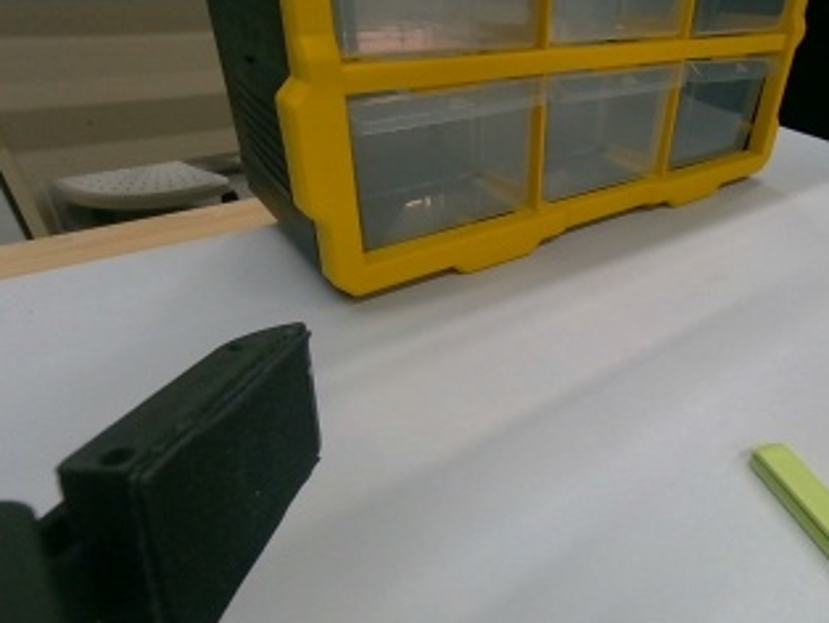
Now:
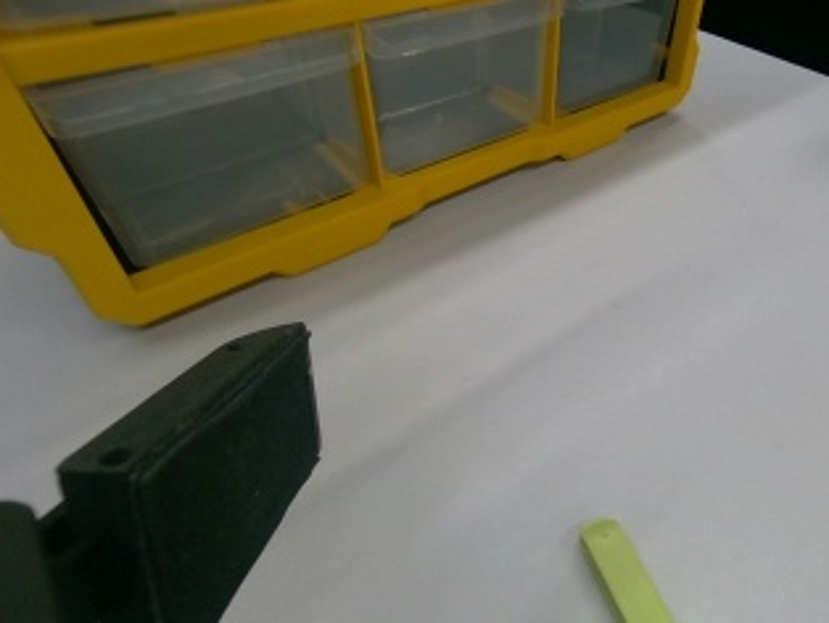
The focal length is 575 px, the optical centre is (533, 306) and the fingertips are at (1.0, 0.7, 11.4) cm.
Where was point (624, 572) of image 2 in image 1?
[798, 475]
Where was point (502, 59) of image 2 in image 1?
[619, 124]
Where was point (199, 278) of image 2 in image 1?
[407, 262]
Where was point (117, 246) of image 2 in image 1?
[362, 227]
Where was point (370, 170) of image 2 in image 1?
[531, 194]
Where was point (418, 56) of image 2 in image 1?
[577, 107]
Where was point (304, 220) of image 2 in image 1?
[478, 228]
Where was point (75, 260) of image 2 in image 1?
[338, 230]
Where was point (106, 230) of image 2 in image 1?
[360, 213]
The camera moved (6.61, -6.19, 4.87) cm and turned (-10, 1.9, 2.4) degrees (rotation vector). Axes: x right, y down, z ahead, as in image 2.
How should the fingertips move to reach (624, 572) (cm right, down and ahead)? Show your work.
Same point in image 1: (798, 475)
Lens distortion: small
Corrected for the turn = (798, 475) rotated by (10, -1.9, -2.4) degrees = (771, 359)
Shift in y = 359 - 572 = -213 px
Pixels from centre = 359 - 306 = 53 px
Depth = (focal length · move down - pixels from centre · move ahead) / shift = (575 · (-6.19) - 53 · 4.87) / (-213) = (-3559.25 - 258.11) / (-213) = -3817.36 / (-213) = 17.9 cm
Right of the camera = (x - centre x) · depth / focal length = (624 - 533) · 17.9 / 575 = 2.8 cm
Down from the camera = (y - centre y) · depth / focal length = (572 - 306) · 17.9 / 575 = 8.3 cm
Offset = (right, down, depth) - fingertips = (2.8, 8.3, 17.9) - (1.0, 0.7, 11.4) = (1.8, 7.6, 6.5) cm
Would the fingertips close on that exact spot? no
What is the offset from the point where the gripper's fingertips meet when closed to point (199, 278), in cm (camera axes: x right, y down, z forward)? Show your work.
Same point in image 1: (407, 262)
Lens distortion: small
Corrected for the turn = (407, 262) rotated by (10, -1.9, -2.4) degrees = (379, 164)
Shift in x = 379 - 199 = 180 px
Pixels from centre = 379 - 533 = -154 px
Depth = (focal length · move right - pixels from centre · move ahead) / shift = (575 · 6.61 - (-154) · 4.87) / 180 = (3800.75 - (-749.98)) / 180 = 4550.73 / 180 = 25.3 cm
Right of the camera = (x - centre x) · depth / focal length = (199 - 533) · 25.3 / 575 = -14.7 cm
Down from the camera = (y - centre y) · depth / focal length = (278 - 306) · 25.3 / 575 = -1.2 cm
Offset = (right, down, depth) - fingertips = (-14.7, -1.2, 25.3) - (1.0, 0.7, 11.4) = (-15.7, -1.9, 13.9) cm
Would the fingertips close on that exact spot? no
